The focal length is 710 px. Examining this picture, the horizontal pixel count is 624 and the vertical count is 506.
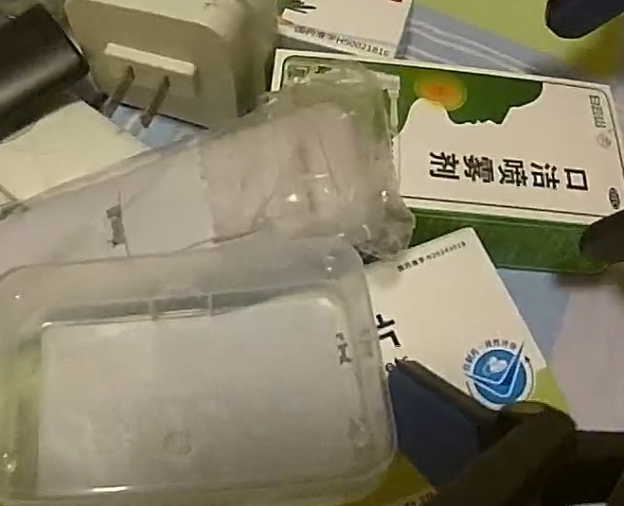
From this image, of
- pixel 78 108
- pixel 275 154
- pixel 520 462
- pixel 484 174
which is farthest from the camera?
pixel 78 108

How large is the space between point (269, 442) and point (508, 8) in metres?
0.22

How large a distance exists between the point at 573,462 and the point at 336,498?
5.1 cm

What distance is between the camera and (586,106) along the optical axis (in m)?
0.21

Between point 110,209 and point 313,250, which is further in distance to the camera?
point 110,209

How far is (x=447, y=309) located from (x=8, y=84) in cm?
15.0

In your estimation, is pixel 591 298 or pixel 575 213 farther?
pixel 591 298

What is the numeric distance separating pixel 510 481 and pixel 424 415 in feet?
0.14

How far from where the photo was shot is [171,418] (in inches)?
5.03

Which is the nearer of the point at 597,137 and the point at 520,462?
the point at 520,462

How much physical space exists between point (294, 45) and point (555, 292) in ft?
0.38

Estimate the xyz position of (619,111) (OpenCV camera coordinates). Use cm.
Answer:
(12.0, -5.1, 25.0)

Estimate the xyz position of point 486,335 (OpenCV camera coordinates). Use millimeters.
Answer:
(45, 21, 178)

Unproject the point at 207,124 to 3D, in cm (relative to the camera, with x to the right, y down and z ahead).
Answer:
(-3.3, -4.1, 22.2)

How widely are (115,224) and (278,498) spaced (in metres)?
0.08

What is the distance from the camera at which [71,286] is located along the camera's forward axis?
0.460 feet

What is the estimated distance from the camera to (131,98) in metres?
0.22

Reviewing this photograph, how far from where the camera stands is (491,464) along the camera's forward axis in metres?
0.09

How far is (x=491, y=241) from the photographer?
7.85 inches

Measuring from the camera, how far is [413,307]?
180 millimetres

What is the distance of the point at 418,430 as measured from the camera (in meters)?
0.12

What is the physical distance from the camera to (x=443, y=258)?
188 mm

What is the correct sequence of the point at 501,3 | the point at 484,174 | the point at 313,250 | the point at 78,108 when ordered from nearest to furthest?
1. the point at 313,250
2. the point at 484,174
3. the point at 78,108
4. the point at 501,3
